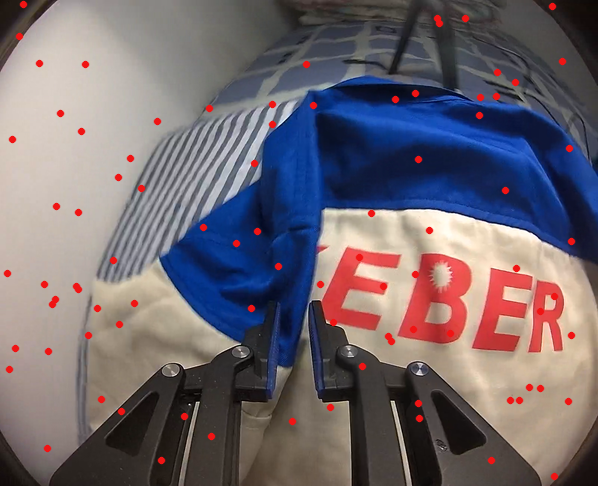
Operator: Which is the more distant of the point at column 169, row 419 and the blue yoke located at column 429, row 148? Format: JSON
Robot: {"result": "blue yoke located at column 429, row 148"}
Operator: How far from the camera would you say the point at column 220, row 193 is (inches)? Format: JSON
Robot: {"result_in": 8.8}
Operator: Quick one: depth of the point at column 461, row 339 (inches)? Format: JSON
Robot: {"result_in": 4.0}
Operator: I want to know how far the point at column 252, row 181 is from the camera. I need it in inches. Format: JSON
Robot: {"result_in": 8.4}
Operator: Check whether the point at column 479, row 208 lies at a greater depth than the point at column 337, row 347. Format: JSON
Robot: {"result": true}
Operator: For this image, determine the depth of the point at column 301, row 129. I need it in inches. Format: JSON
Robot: {"result_in": 6.5}
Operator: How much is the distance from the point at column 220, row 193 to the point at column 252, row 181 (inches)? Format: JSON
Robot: {"result_in": 1.5}
